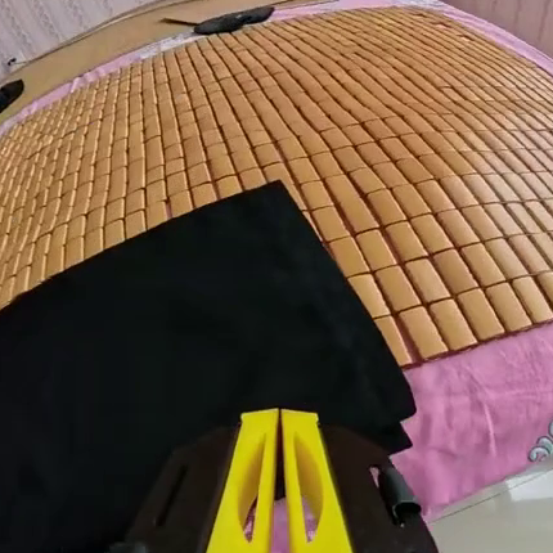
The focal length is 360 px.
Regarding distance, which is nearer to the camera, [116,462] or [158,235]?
[116,462]

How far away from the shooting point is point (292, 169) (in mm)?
407

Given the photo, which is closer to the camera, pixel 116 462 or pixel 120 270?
pixel 116 462

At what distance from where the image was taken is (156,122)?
1.832 ft

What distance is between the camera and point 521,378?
9.08 inches

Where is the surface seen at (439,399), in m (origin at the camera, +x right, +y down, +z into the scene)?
(0.117, 0.081, 0.231)

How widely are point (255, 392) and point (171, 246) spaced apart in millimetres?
169

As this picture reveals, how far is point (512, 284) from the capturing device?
0.905 ft

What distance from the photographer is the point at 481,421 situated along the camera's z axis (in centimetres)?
22.1

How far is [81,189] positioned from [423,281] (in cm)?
45.9

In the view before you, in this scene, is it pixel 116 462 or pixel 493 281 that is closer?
pixel 116 462

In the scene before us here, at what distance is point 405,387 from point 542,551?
2.577 feet

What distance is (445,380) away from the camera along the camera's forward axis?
23.9cm

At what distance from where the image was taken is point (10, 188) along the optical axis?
580mm

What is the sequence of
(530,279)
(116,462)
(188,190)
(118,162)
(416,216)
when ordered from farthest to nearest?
(118,162) → (188,190) → (416,216) → (530,279) → (116,462)

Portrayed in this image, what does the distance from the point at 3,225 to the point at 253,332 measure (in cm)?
50.4

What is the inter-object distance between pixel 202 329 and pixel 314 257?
0.350 feet

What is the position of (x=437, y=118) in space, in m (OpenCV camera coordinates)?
(0.200, -0.219, 0.443)

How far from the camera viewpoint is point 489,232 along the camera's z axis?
0.312 m

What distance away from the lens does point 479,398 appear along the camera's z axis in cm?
22.8

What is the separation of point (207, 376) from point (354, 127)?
0.352 m

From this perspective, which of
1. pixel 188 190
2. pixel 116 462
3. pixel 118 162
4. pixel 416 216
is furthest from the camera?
pixel 118 162

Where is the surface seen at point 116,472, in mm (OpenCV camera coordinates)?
(-121, 133, 219)
